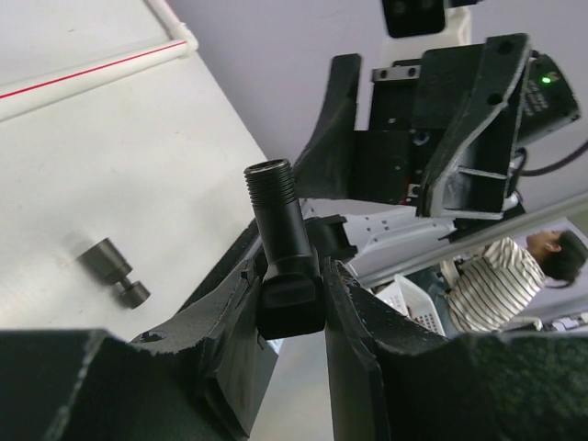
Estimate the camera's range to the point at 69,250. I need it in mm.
About 332 millimetres
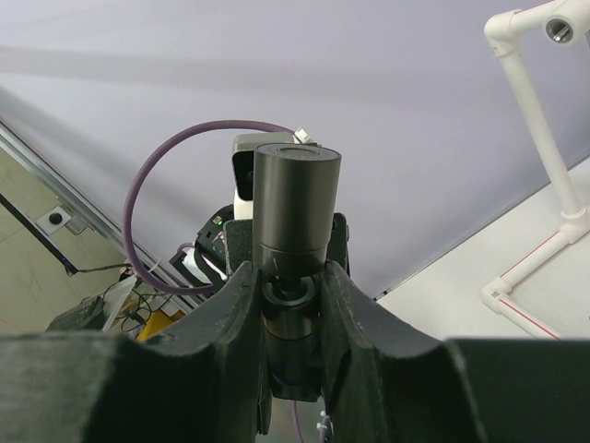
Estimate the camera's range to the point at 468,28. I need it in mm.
About 669 millimetres
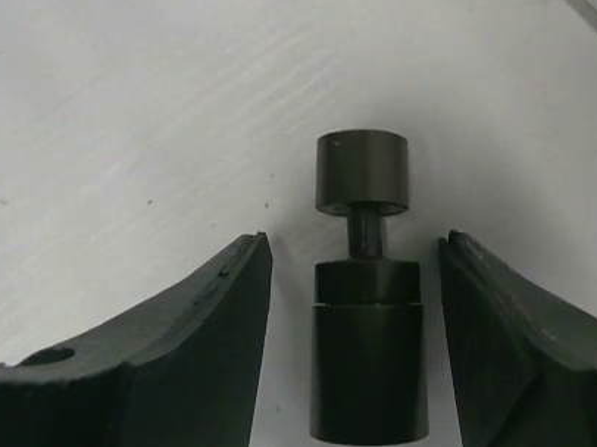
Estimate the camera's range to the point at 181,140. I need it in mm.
About 167 millimetres
